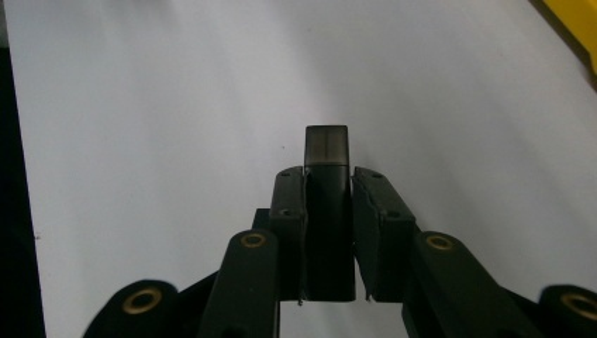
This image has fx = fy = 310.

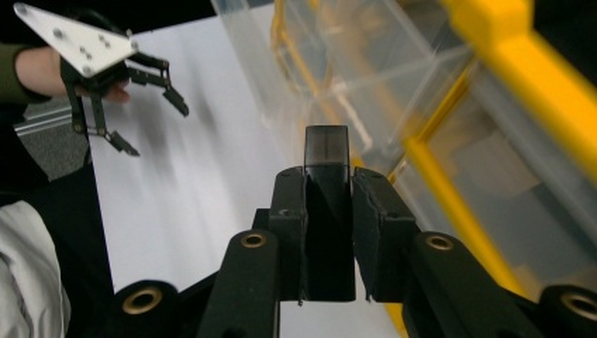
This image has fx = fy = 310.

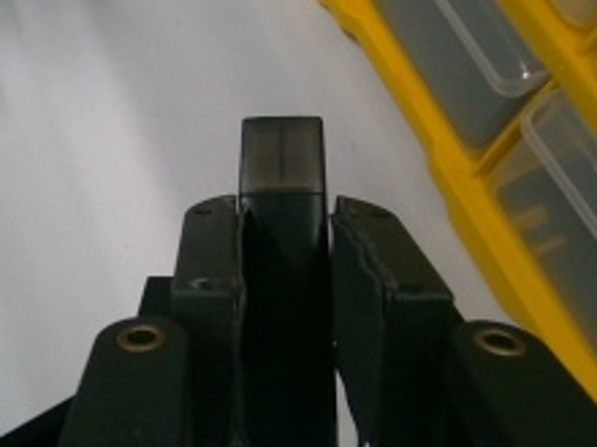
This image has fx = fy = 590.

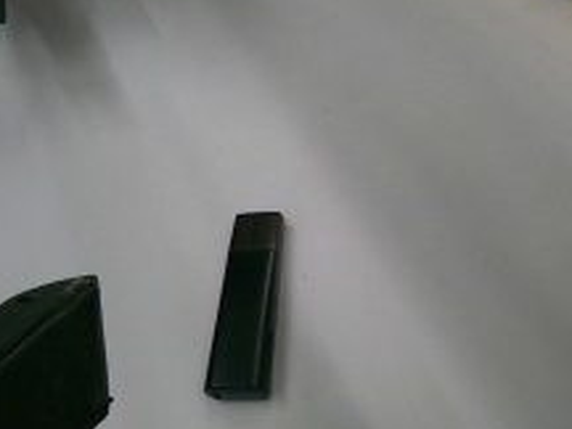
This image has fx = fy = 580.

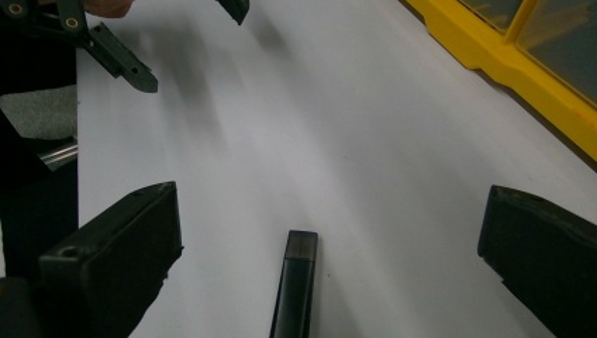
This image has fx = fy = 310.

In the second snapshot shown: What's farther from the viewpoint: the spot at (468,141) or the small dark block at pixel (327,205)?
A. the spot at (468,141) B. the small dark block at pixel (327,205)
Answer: A
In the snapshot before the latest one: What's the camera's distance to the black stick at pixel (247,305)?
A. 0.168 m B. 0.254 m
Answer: A
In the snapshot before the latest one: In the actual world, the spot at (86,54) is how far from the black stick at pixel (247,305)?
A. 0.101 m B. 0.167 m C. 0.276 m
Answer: B
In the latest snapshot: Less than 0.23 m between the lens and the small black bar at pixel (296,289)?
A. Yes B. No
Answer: A
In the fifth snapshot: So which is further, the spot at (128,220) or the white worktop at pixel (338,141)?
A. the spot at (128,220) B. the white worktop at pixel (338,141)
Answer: B
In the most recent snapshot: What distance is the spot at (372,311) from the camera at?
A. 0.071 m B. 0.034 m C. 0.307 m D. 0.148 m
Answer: D
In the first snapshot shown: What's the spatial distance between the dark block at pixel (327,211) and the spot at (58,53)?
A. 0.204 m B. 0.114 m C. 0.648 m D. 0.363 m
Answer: A
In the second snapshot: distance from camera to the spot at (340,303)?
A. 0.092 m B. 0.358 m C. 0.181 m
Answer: B
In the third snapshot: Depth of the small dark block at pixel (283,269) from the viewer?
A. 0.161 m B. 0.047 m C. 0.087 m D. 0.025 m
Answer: C
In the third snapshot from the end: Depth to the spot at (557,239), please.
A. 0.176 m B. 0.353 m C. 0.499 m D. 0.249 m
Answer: D
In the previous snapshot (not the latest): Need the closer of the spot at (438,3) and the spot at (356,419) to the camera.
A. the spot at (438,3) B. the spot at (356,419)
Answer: B
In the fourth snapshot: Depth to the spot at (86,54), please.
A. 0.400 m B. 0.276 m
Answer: B
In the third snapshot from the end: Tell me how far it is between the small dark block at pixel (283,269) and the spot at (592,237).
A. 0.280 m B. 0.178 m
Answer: B
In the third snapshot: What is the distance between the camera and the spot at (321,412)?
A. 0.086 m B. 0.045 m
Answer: A
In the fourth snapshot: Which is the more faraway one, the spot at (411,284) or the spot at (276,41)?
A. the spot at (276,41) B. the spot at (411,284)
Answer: A
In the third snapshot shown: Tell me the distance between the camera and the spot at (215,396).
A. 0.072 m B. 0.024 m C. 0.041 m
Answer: A
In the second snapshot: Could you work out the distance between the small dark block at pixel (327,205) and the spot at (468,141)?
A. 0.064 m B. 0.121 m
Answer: B
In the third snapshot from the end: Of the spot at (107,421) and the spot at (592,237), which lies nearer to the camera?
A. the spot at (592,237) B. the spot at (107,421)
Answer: B
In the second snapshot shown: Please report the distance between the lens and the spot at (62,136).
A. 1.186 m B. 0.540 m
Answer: A
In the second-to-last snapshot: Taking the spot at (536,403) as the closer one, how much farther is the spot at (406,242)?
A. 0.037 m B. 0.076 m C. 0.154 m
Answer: A
